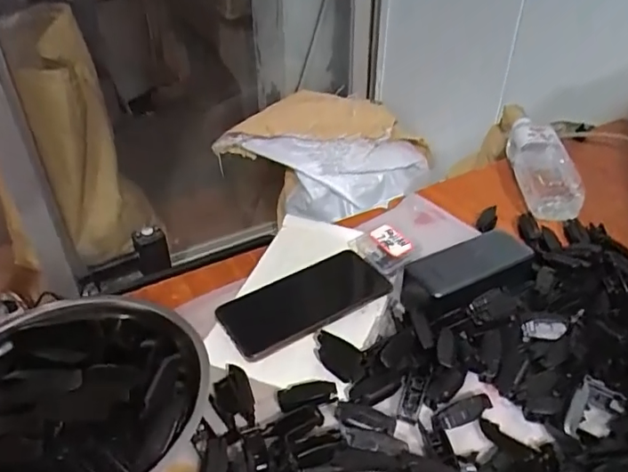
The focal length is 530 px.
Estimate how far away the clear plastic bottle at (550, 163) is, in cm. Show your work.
Opposite edges: (522, 117), (566, 220)
Actual size ≈ 14.8 cm
Size in the image = √((566 − 522)² + (220 − 117)²) = 112 px
Depth = focal length × actual size ÷ size in the image = 530 × 14.8 ÷ 112 = 70.0 cm
